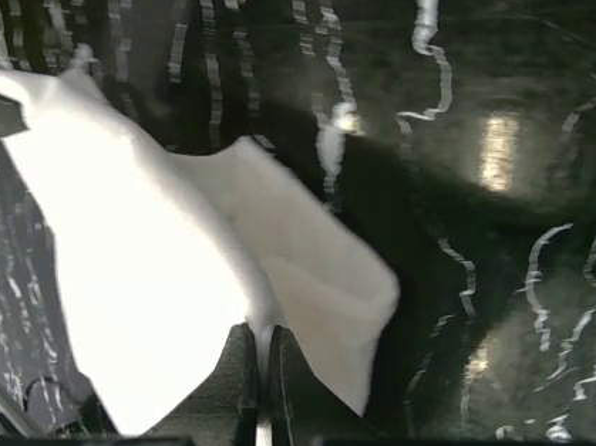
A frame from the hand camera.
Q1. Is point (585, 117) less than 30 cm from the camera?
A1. Yep

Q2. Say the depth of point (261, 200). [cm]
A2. 23.1 cm

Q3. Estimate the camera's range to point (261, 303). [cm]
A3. 15.9 cm

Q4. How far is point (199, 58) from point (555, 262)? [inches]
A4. 6.7 in

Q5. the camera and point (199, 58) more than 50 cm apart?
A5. Nope

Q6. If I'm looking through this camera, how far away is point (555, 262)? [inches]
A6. 6.4 in

